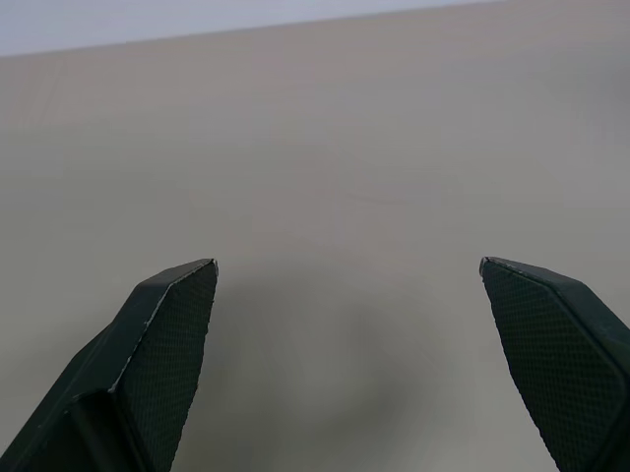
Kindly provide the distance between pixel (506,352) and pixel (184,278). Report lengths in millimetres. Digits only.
74
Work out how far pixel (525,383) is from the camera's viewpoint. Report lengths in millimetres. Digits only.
82
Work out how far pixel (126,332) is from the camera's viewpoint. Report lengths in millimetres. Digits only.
64
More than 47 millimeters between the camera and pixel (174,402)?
yes
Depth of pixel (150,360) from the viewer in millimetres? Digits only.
64
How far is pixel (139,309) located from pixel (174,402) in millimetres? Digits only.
19
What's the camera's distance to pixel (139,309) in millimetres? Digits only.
68
